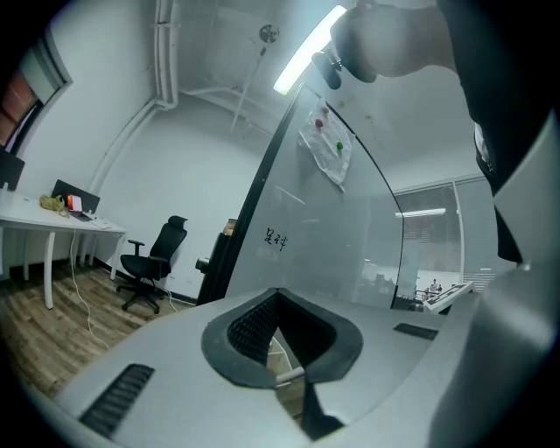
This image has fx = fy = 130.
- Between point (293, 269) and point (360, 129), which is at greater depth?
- point (360, 129)
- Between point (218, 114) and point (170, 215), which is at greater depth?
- point (218, 114)
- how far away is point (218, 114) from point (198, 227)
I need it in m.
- 2.20 m
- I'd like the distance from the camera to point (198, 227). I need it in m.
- 1.79 m
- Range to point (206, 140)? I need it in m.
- 1.90 m
